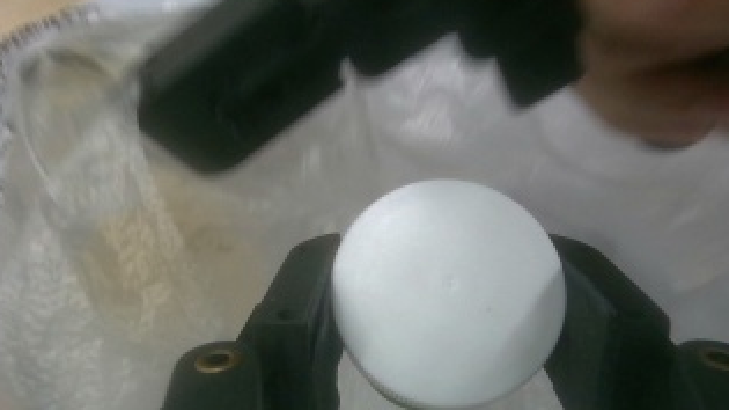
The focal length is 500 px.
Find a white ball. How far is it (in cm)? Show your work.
Position in the image: (447, 265)
Edges: (332, 295), (563, 295)
Size in pixels = 563 - 332 = 231 px
Physical size ~ 3.9 cm
Distance from the camera = focal length * physical size / size in pixels = 500 * 3.9 / 231 = 8.4 cm
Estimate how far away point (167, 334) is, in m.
0.20
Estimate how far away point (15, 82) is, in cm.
23.8
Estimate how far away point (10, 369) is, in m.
0.19
